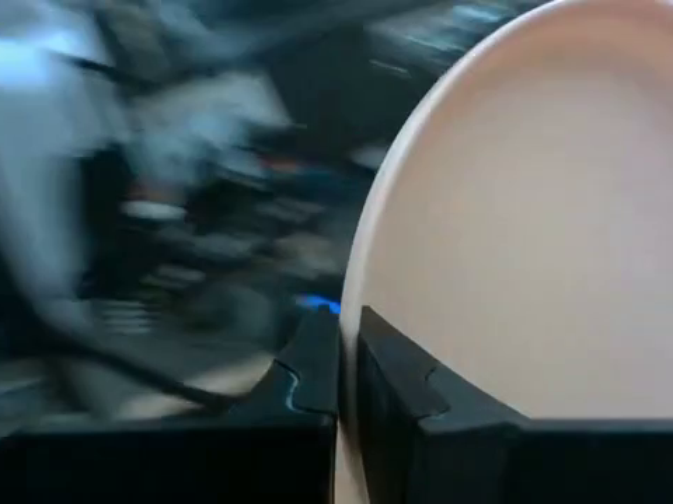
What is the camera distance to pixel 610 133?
152 millimetres

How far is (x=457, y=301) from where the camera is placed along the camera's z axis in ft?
0.437

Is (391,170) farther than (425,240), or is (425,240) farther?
(425,240)

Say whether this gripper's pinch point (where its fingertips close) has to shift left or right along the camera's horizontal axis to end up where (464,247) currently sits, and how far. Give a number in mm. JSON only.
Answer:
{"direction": "right", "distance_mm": 31}

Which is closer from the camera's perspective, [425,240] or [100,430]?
[100,430]

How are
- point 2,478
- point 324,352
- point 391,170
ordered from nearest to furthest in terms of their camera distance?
point 2,478
point 324,352
point 391,170

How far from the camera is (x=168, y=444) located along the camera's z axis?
0.112 feet

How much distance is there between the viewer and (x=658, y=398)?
0.162 metres

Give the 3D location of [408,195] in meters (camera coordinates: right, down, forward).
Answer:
(0.019, -0.015, 0.124)

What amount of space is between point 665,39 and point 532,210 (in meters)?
0.070

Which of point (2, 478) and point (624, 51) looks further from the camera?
point (624, 51)

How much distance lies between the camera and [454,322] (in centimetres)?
13.3

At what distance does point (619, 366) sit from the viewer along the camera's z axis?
157 millimetres

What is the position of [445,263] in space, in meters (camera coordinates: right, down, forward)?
(0.030, 0.003, 0.131)

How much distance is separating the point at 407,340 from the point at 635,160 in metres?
0.122

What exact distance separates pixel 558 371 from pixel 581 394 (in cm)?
1.3

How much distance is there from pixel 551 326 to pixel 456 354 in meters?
0.037

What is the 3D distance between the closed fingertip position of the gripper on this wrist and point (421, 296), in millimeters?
26

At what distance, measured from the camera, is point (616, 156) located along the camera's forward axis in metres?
0.154

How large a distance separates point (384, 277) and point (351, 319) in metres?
0.029

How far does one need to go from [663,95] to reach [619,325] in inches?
3.12

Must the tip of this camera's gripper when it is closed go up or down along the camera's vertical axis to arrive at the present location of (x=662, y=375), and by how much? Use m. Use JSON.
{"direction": "down", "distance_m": 0.025}

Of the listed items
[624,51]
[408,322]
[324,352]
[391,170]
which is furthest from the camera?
[624,51]

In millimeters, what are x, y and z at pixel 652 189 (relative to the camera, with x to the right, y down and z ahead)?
(108, -21, 160)

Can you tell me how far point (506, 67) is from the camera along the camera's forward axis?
0.433 ft

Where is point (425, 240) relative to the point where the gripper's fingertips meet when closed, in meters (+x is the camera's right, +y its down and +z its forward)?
(0.019, -0.021, 0.017)

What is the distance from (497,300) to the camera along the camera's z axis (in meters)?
0.139
